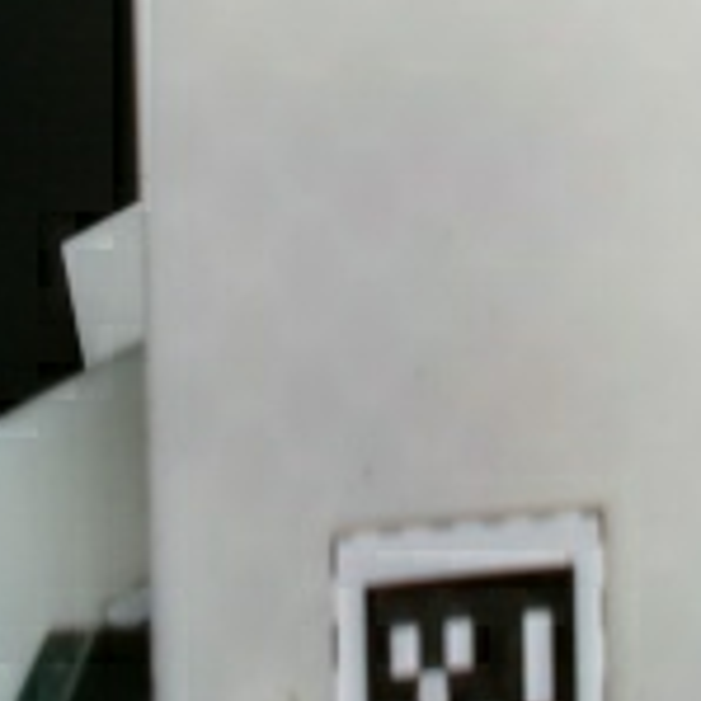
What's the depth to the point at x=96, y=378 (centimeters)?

10.2 cm

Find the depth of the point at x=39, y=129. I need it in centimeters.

23.6 cm

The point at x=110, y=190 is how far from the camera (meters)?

0.236 m

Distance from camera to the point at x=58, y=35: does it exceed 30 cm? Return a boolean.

False

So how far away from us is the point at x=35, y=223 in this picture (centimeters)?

23.8 cm

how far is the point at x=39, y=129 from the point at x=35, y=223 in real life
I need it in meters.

0.016 m

